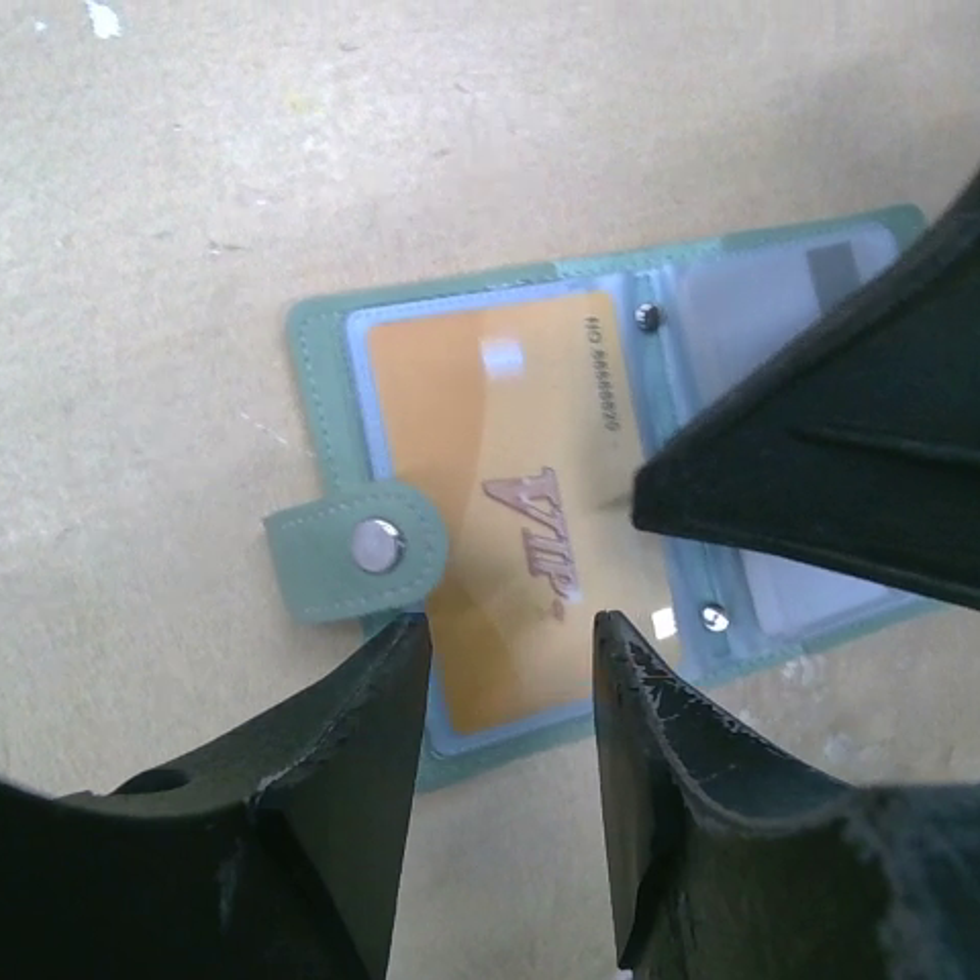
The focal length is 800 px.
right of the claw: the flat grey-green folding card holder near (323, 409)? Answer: no
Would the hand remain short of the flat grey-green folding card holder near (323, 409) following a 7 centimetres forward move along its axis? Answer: no
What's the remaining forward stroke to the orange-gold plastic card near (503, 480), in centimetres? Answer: 3.9 centimetres
